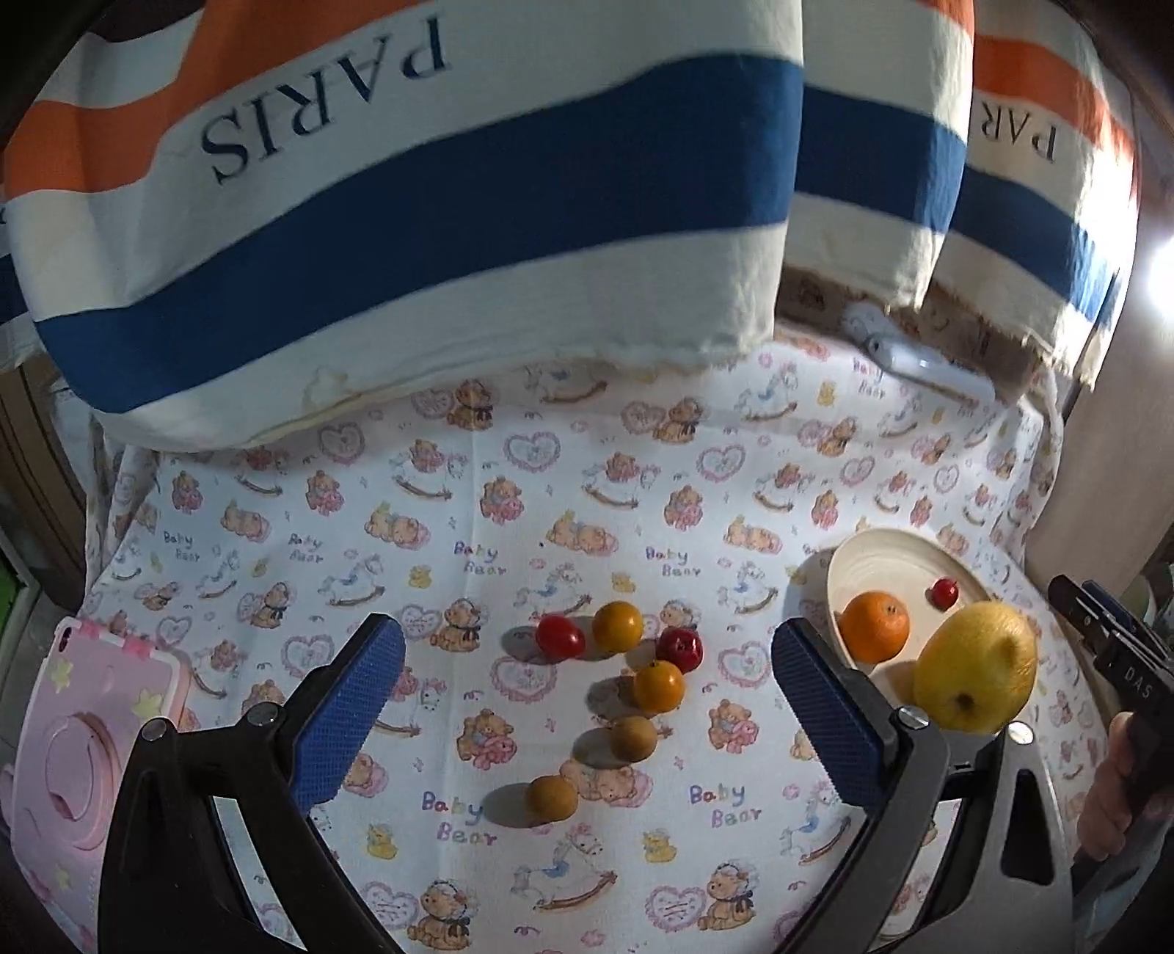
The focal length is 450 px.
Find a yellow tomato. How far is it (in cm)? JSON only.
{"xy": [617, 627], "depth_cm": 23.5}
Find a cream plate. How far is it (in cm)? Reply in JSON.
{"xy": [902, 564], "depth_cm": 30.7}
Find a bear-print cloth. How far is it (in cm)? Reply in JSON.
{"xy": [467, 511], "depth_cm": 30.4}
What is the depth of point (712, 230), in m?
0.121
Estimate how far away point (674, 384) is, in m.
0.263
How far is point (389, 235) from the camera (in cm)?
15.3
